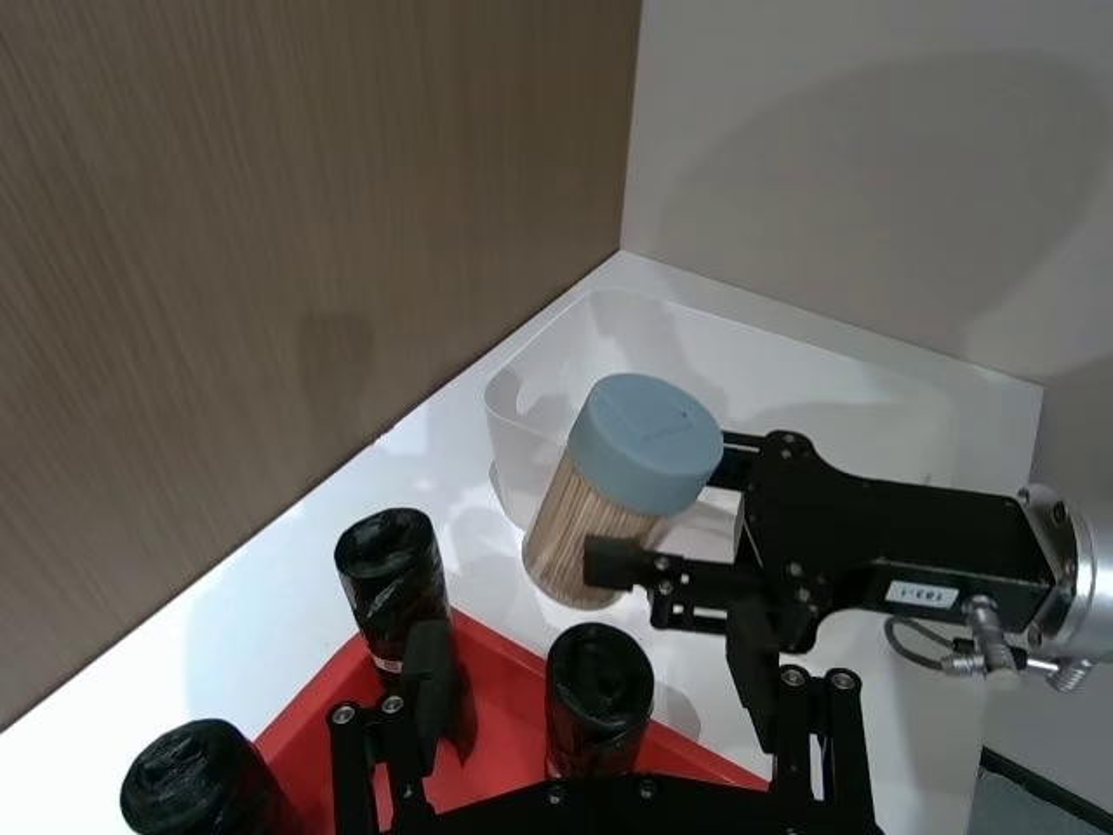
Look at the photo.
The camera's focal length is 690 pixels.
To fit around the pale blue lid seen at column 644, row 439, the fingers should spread 0.045 m.
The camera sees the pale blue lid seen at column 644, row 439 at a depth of 0.222 m.
